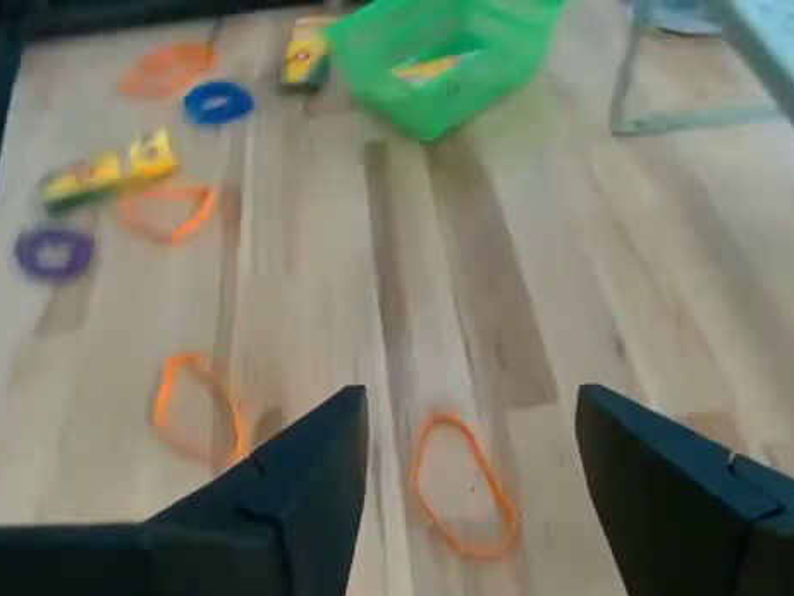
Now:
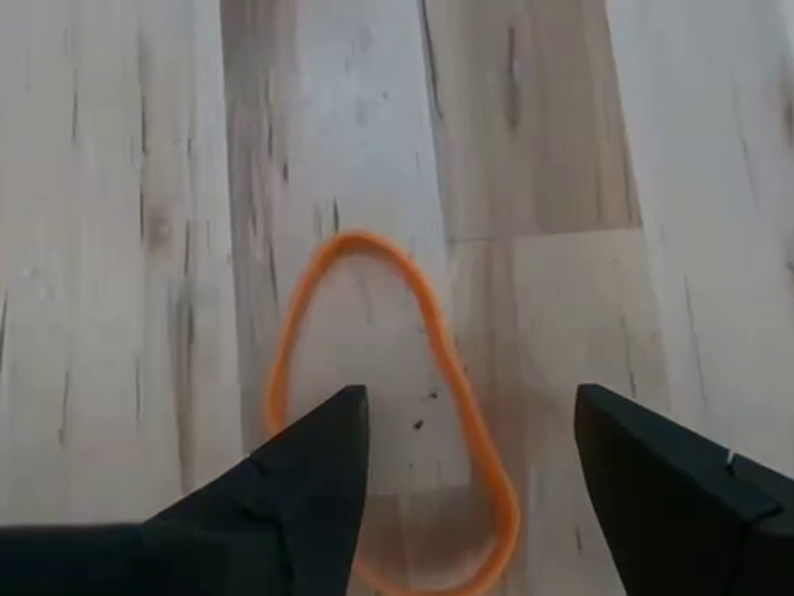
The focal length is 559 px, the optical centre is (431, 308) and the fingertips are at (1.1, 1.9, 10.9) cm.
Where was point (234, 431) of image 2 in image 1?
[401, 514]
